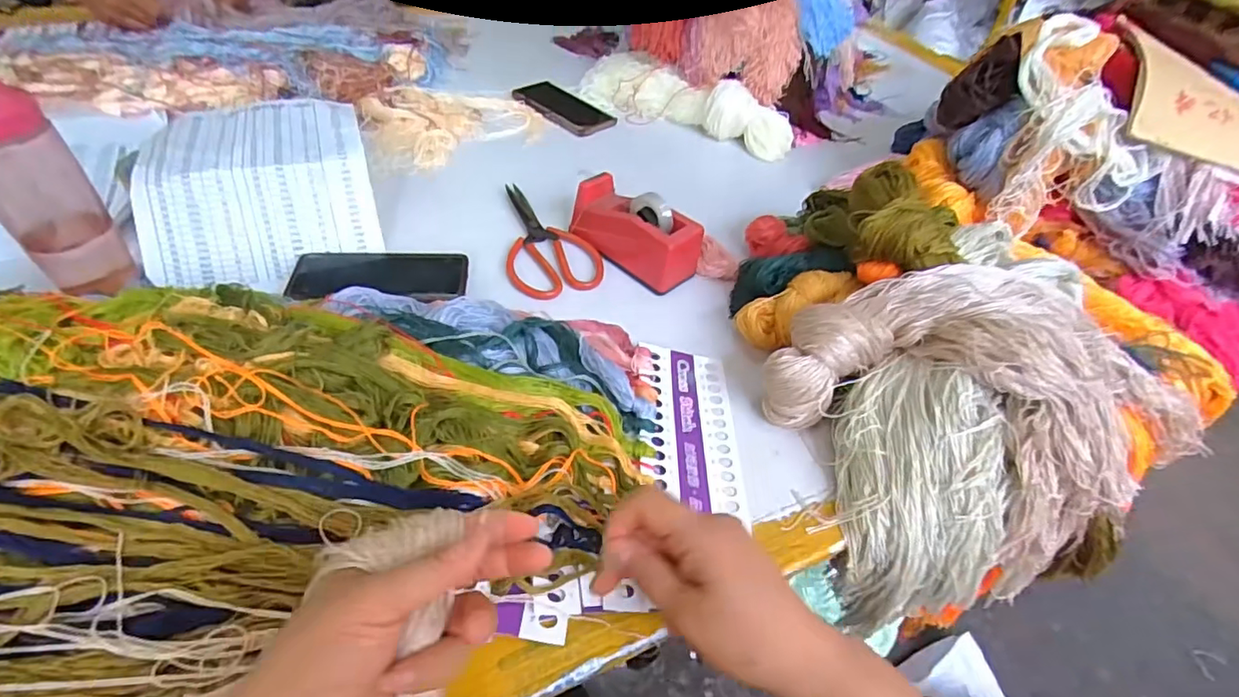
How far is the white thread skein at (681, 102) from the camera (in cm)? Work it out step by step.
Edge pixels: (583, 75), (794, 138)
Actual size ≈ 34.0 cm
Size in the image = √((794 - 583)² + (138 - 75)²) = 220 px
Focal length ≈ 580 px
Distance from the camera = focal length × actual size / size in the image = 580 × 34.0 / 220 = 89.6 cm
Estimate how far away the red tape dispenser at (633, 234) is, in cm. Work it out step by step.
Edge pixels: (574, 203), (697, 270)
Actual size ≈ 15.4 cm
Size in the image = √((697 - 574)² + (270 - 203)²) = 140 px
Distance from the camera = focal length × actual size / size in the image = 580 × 15.4 / 140 = 63.8 cm
